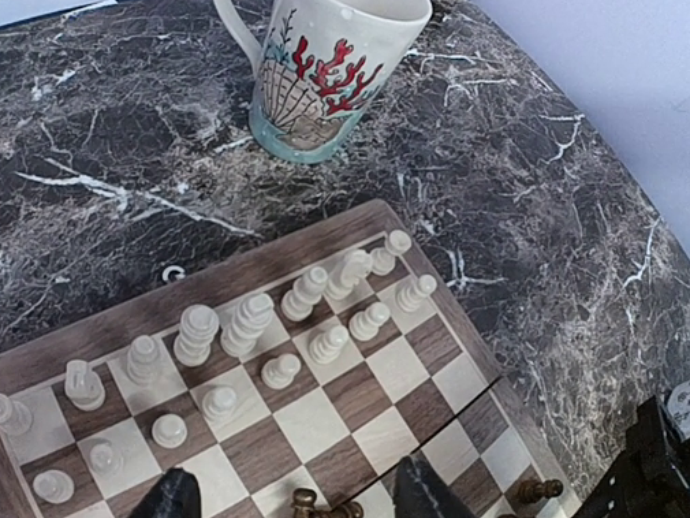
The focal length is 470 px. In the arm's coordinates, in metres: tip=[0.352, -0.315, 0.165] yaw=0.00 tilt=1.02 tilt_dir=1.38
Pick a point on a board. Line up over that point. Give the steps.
Board: at (418, 390)
Spot straight below the gripper: (216, 496)
Gap right in the picture: about 0.111 m
Gap up in the picture: about 0.058 m
Picture right, in the arm's axes = (cos(yaw), sin(yaw)) = (cos(0.00), sin(0.00)) = (1.000, 0.000)
Picture up, in the arm's axes = (-sin(yaw), cos(yaw)) = (0.000, 1.000)
Move = gap right * picture right + gap up * picture up = 0.111 * (1.000, 0.000) + 0.058 * (0.000, 1.000) = (0.111, 0.058) m
Goal = tip + move = (0.352, -0.315) + (0.111, 0.058) = (0.463, -0.257) m
Distance to move = sqrt(0.111^2 + 0.058^2) = 0.125 m
Lined up to begin with (within 0.02 m)? 0.125 >= 0.02, so no
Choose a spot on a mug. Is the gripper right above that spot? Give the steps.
Mug: at (349, 14)
Spot straight below the gripper: (216, 496)
Gap right in the picture: about 0.035 m
Gap up in the picture: about 0.216 m
Picture right, in the arm's axes = (cos(yaw), sin(yaw)) = (cos(0.00), sin(0.00)) = (1.000, 0.000)
Picture up, in the arm's axes = (-sin(yaw), cos(yaw)) = (0.000, 1.000)
Move = gap right * picture right + gap up * picture up = 0.035 * (1.000, 0.000) + 0.216 * (0.000, 1.000) = (0.035, 0.216) m
Goal = tip + move = (0.352, -0.315) + (0.035, 0.216) = (0.387, -0.099) m
Distance to move = sqrt(0.035^2 + 0.216^2) = 0.219 m
Lined up (within 0.02 m)? 0.219 >= 0.02, so no
